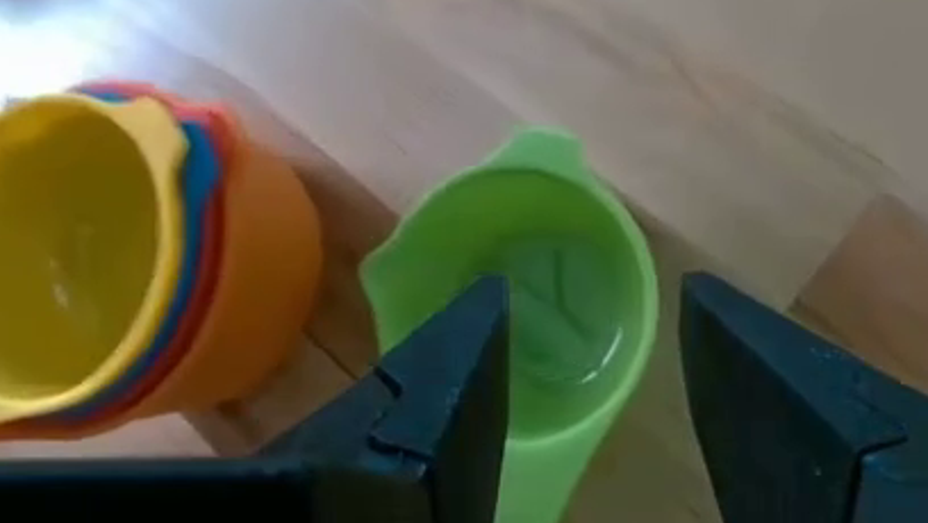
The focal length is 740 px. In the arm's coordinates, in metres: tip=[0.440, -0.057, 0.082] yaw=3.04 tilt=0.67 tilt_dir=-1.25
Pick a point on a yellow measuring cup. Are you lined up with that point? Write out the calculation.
Yellow measuring cup: pixel (21, 303)
Spot straight below the gripper: (657, 320)
Offset right in the image ≈ -0.156 m
Offset up in the image ≈ 0.004 m
Image right, in the arm's axes = (cos(yaw), sin(yaw)) = (cos(3.04), sin(3.04)) = (-0.995, 0.101)
Image up, in the arm's axes = (-sin(yaw), cos(yaw)) = (-0.101, -0.995)
Move = offset right × image right + offset up × image up = -0.156 × (-0.995, 0.101) + 0.004 × (-0.101, -0.995) = (0.155, -0.020) m
Target = tip + move = (0.440, -0.057) + (0.155, -0.020) = (0.595, -0.077) m
Length of the move = √(0.155² + (-0.020)²) = 0.156 m
Lined up (within 0.02 m)? 0.156 ≥ 0.02, so no
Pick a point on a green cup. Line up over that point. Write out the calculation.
Green cup: pixel (526, 221)
Spot straight below the gripper: (657, 320)
Offset right in the image ≈ -0.035 m
Offset up in the image ≈ 0.026 m
Image right, in the arm's axes = (cos(yaw), sin(yaw)) = (cos(3.04), sin(3.04)) = (-0.995, 0.101)
Image up, in the arm's axes = (-sin(yaw), cos(yaw)) = (-0.101, -0.995)
Move = offset right × image right + offset up × image up = -0.035 × (-0.995, 0.101) + 0.026 × (-0.101, -0.995) = (0.032, -0.029) m
Target = tip + move = (0.440, -0.057) + (0.032, -0.029) = (0.472, -0.086) m
Length of the move = √(0.032² + (-0.029)²) = 0.043 m
Lined up already (within 0.02 m)? 0.043 ≥ 0.02, so no
